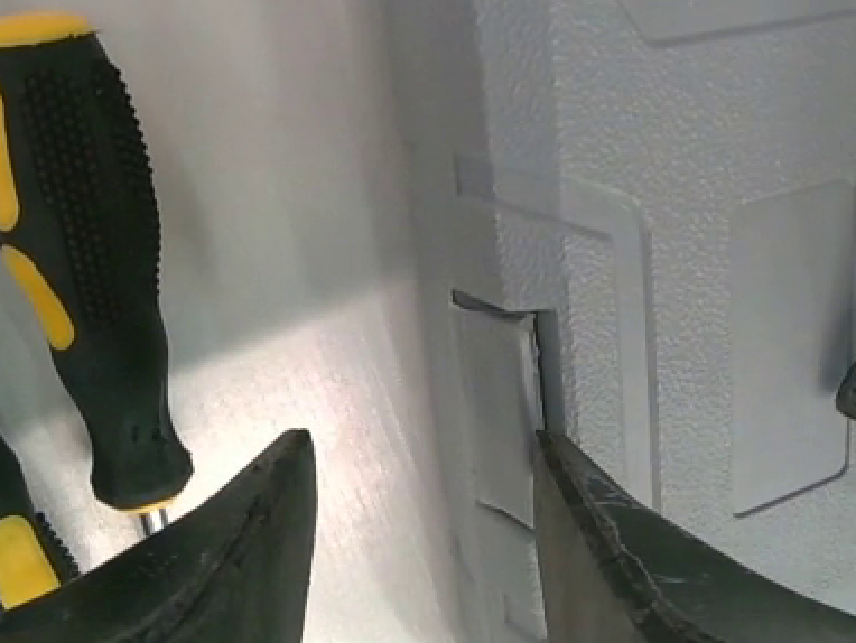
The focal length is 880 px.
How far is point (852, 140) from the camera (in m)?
0.16
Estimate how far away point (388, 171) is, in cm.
17.3
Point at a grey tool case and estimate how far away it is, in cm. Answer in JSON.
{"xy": [693, 34], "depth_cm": 13.8}
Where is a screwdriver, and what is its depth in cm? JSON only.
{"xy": [57, 144], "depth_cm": 12.5}
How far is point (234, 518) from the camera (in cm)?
10.4
